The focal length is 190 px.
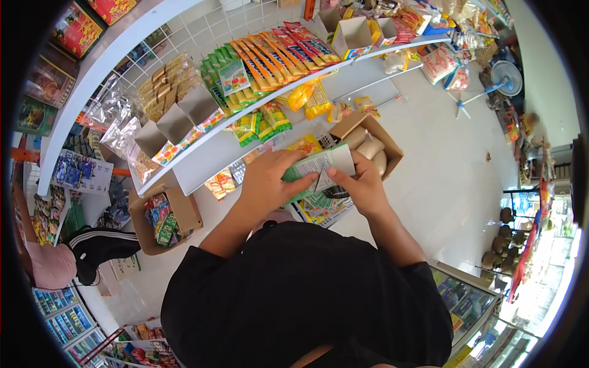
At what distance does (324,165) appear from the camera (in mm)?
287

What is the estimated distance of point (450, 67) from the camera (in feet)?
4.16

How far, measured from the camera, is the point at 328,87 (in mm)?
1369

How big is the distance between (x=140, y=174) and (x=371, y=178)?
62.8cm

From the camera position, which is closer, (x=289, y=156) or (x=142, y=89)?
(x=289, y=156)

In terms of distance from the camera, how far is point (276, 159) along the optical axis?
10.86 inches

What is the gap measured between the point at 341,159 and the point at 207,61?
548 millimetres

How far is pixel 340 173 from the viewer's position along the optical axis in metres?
0.28

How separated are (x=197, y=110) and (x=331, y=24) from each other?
526 mm

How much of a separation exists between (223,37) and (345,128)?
2.146 ft

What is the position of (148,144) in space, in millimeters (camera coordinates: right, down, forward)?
(-401, -101, 378)

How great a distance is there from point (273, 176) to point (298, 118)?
25.45 inches

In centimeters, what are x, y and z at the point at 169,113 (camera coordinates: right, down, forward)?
(-33.3, -17.7, 37.8)

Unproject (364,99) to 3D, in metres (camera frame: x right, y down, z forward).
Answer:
(0.501, -0.628, 1.276)

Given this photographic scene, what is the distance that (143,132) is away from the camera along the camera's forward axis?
36.7 cm

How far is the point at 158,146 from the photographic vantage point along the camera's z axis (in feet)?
1.28

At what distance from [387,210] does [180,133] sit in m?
0.56

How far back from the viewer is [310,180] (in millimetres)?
300

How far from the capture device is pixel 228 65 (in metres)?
0.45
